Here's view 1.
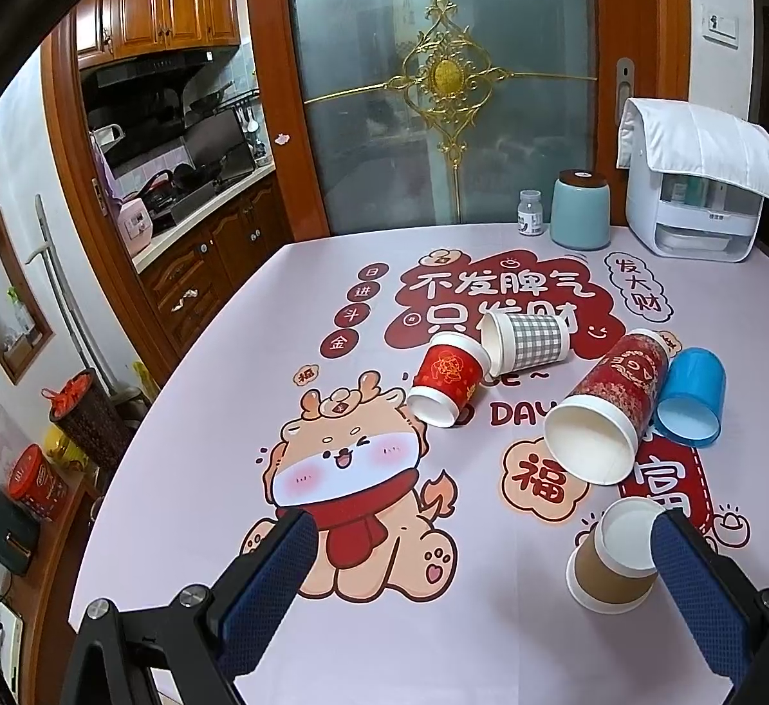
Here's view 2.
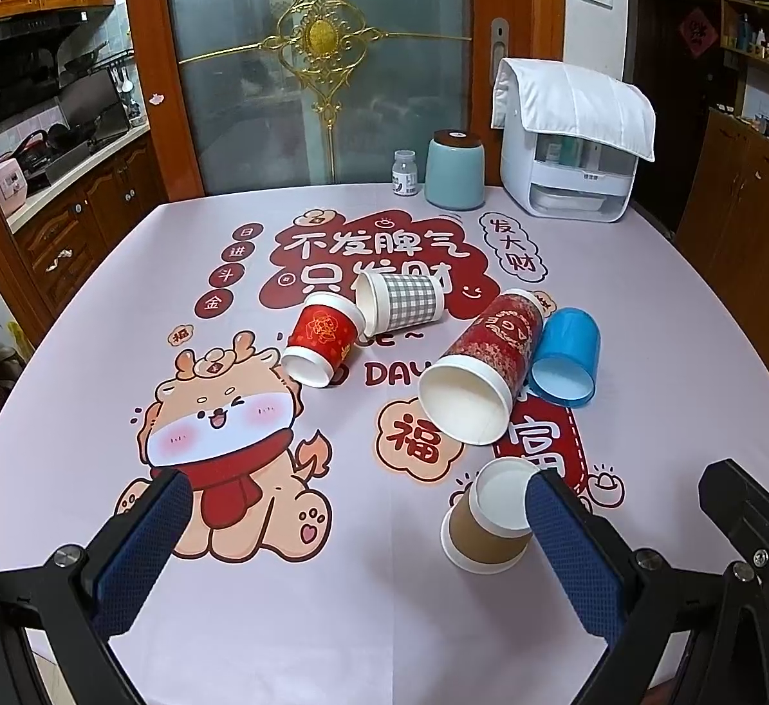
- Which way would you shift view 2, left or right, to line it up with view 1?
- right
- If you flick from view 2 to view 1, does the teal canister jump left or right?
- right
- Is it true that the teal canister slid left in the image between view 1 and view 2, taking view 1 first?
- yes
